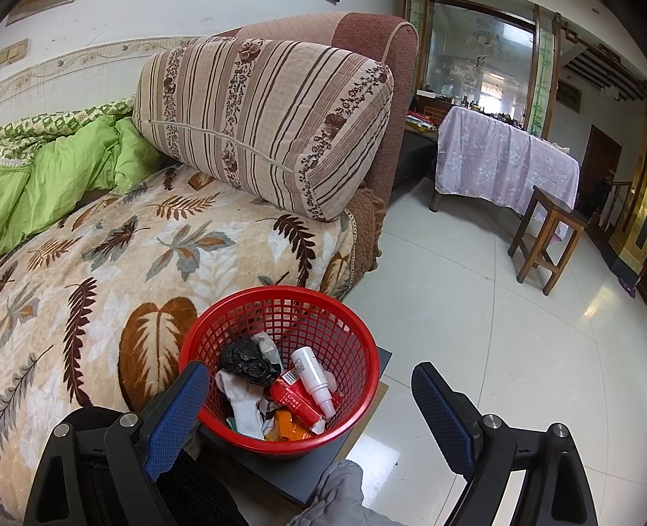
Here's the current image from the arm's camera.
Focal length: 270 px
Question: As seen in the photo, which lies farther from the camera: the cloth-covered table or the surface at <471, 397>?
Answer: Looks like the cloth-covered table.

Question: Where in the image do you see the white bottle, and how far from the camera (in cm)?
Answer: <313, 377>, 32.1 centimetres

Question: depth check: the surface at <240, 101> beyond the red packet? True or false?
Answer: true

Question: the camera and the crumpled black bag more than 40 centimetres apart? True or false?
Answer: false

